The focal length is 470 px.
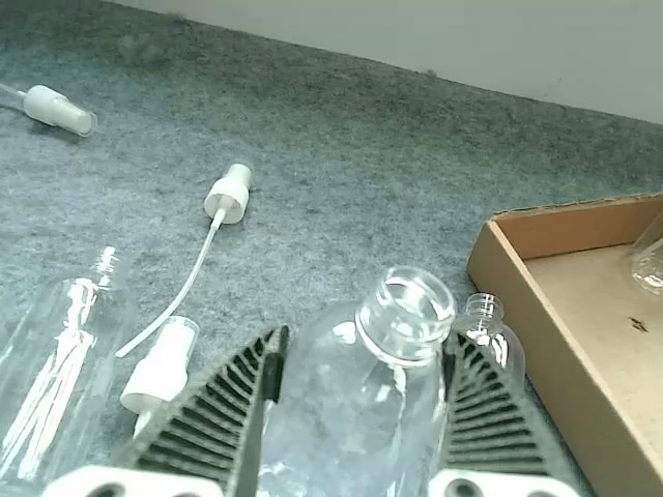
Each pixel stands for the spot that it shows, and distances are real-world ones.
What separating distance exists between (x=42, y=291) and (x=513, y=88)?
0.40 m

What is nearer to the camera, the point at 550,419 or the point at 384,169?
the point at 550,419

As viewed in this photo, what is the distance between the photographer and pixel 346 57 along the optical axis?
1.434 ft

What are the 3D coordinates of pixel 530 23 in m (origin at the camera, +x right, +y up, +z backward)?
(0.155, 0.186, -0.386)

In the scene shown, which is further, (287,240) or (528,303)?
(287,240)

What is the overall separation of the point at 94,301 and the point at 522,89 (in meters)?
0.39

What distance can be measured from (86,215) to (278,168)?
120mm

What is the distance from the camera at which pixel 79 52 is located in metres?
0.39

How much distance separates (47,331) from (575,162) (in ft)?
1.22

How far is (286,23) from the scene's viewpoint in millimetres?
434

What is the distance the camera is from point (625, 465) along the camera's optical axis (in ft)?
0.59

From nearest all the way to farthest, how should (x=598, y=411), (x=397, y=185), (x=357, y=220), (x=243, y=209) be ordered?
1. (x=598, y=411)
2. (x=243, y=209)
3. (x=357, y=220)
4. (x=397, y=185)

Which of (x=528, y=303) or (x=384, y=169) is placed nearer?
(x=528, y=303)

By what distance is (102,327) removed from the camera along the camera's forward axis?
0.737ft

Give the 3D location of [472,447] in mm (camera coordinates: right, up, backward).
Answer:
(24, -37, -86)

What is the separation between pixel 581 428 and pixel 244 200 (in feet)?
0.67

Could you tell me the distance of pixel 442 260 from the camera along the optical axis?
0.28 meters

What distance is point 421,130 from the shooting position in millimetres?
371

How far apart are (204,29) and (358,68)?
15.3 cm

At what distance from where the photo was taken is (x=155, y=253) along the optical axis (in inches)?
10.16

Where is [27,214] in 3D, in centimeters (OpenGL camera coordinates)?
(-17.9, 2.0, -26.6)

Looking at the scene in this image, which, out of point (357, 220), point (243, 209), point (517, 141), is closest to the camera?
point (243, 209)

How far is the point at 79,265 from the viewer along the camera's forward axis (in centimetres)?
24.7
